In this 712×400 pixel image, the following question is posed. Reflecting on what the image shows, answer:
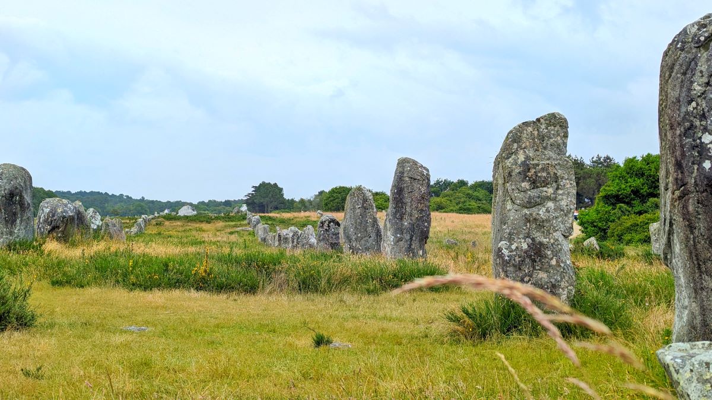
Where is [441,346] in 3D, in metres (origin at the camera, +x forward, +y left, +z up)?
(7.15, -1.01, -1.74)

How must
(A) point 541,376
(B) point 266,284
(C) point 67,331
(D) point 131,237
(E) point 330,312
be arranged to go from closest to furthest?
(A) point 541,376 < (C) point 67,331 < (E) point 330,312 < (B) point 266,284 < (D) point 131,237

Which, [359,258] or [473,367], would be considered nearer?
[473,367]

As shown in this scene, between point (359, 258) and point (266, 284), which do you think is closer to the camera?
point (266, 284)

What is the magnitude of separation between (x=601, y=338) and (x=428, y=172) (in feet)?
36.7

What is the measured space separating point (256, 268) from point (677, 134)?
34.3 ft

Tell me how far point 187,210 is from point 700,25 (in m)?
75.3

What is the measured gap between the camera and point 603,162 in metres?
71.3

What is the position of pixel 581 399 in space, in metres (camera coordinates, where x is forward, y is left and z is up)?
(4.26, -1.60, -1.41)

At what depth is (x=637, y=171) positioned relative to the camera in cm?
2242

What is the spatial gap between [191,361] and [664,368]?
4.88 meters

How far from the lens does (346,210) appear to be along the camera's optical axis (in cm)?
2114

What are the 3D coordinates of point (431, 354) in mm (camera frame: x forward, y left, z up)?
(6680, -842, -1716)

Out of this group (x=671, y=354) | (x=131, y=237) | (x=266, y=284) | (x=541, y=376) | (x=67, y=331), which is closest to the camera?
(x=671, y=354)

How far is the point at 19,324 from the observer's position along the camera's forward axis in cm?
830

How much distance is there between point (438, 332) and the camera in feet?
26.1

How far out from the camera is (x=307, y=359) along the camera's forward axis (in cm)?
671

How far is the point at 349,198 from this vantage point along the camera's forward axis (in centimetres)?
2073

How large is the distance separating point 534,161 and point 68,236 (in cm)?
1799

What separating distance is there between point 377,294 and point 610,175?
14.8 metres

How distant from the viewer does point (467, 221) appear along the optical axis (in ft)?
144

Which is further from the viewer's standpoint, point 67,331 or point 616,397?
point 67,331

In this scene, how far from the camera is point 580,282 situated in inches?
378
